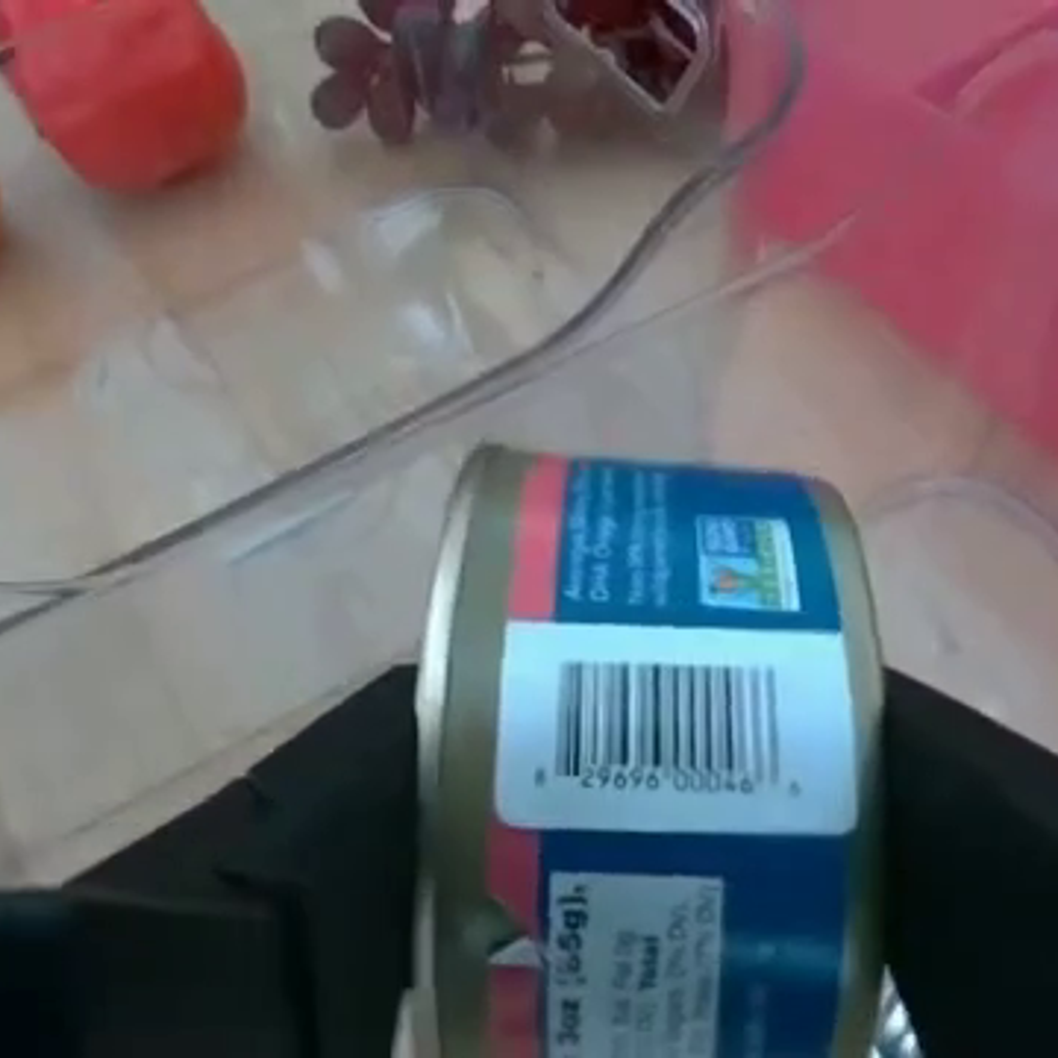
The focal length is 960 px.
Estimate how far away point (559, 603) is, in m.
0.093
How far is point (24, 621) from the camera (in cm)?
24.4
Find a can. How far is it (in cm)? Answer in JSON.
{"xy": [653, 692], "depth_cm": 8.8}
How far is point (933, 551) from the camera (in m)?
0.219
